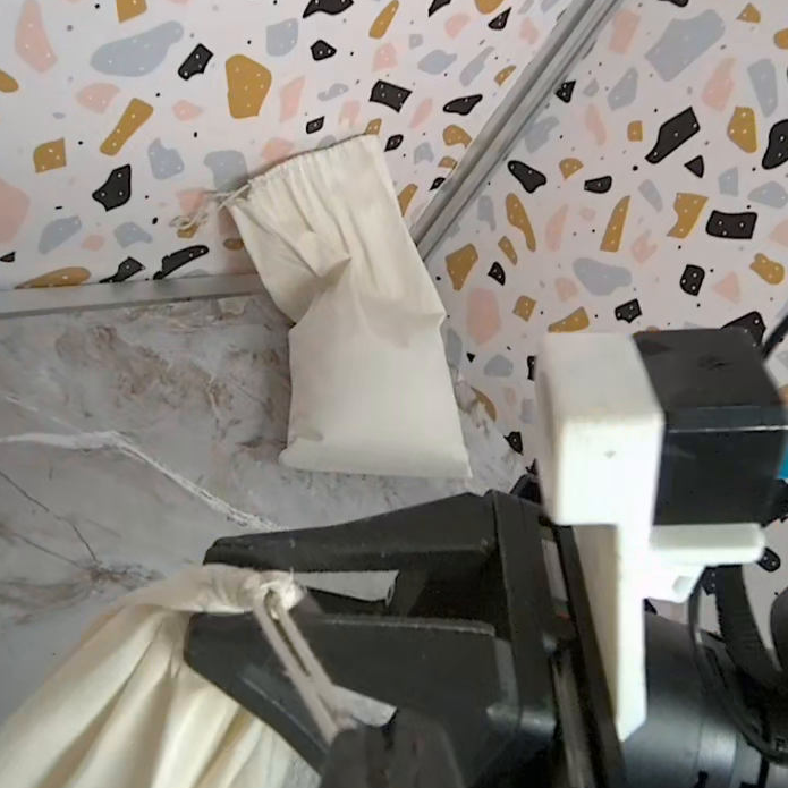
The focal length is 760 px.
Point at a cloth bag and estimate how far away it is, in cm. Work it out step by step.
Pixel: (373, 416)
Edges: (312, 152), (382, 474)
Apparent size = sqrt((382 - 312)^2 + (474 - 152)^2) = 330 px
Physical size: about 27.2 cm
Depth = focal length * physical size / apparent size = 760 * 27.2 / 330 = 62.6 cm
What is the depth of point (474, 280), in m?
0.895
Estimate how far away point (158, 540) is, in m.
0.520
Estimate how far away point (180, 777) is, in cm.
18.2
